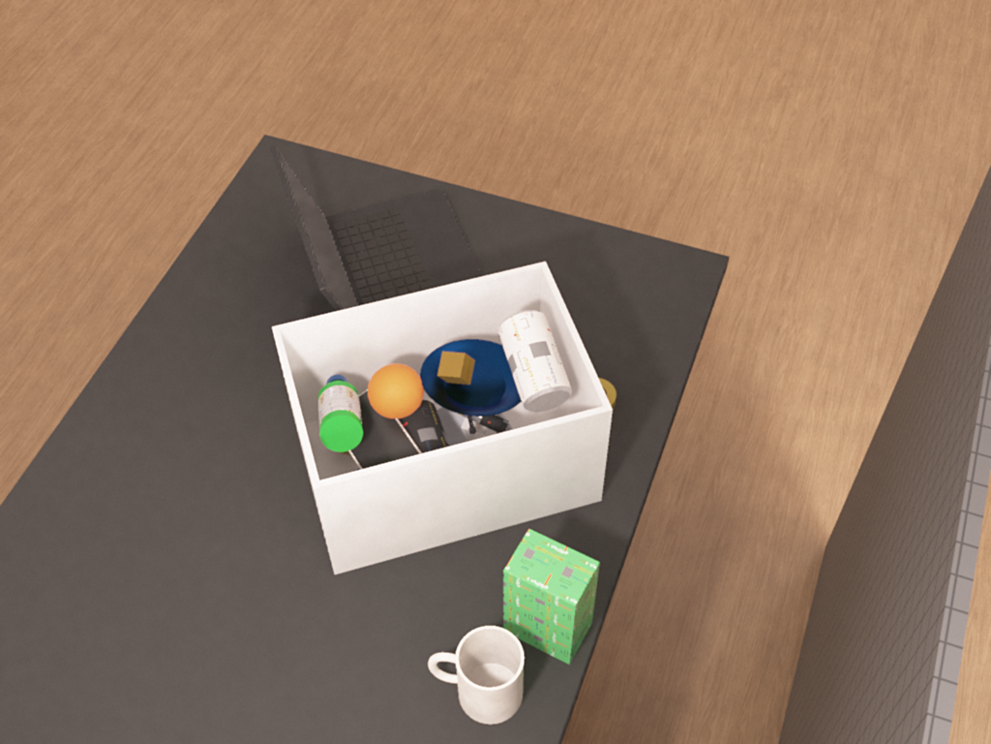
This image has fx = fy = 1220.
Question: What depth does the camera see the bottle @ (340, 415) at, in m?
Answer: 1.55 m

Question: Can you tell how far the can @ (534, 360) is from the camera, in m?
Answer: 1.57 m

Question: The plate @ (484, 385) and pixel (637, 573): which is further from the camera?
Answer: pixel (637, 573)

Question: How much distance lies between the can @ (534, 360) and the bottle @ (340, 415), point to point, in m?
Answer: 0.26 m

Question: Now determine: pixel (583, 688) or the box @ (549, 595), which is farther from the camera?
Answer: pixel (583, 688)

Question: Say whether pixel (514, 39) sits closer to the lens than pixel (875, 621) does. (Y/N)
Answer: N

